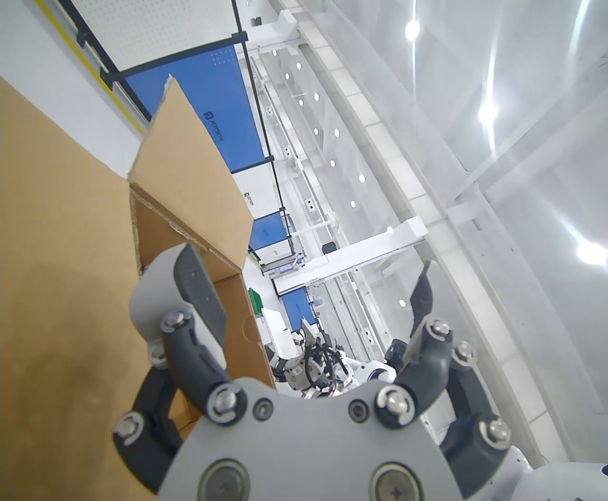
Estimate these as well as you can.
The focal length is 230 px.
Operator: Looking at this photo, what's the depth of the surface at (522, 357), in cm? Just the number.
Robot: 400
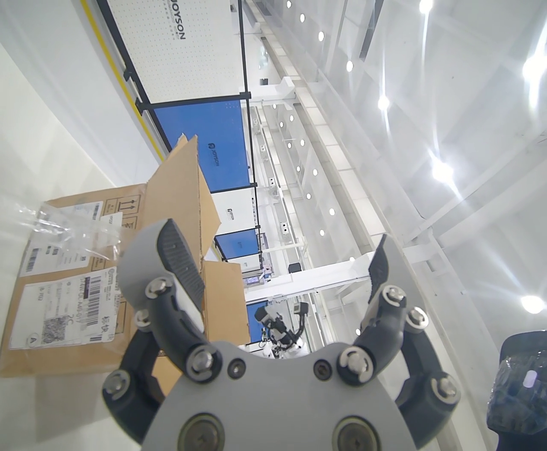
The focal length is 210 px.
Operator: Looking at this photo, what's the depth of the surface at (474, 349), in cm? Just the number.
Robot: 342
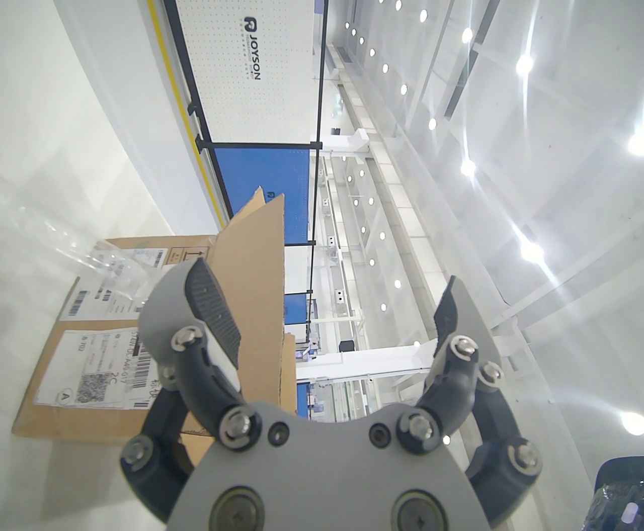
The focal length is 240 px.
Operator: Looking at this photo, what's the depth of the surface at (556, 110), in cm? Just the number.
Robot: 297
